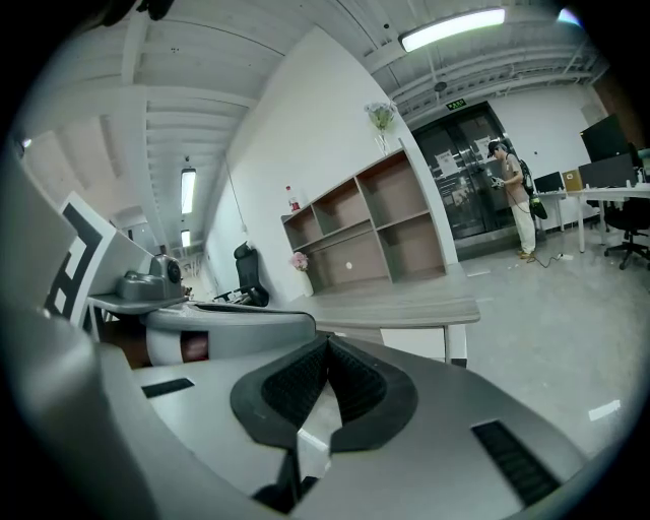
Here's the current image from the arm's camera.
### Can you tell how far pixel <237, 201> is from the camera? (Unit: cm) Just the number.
179.6

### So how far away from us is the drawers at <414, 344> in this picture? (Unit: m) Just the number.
0.402

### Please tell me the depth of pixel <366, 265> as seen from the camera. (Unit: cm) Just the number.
90.2

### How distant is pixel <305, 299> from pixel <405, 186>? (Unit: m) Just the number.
0.878

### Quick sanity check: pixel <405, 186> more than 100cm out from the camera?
No

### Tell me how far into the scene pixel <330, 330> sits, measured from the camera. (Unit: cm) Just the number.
62.0

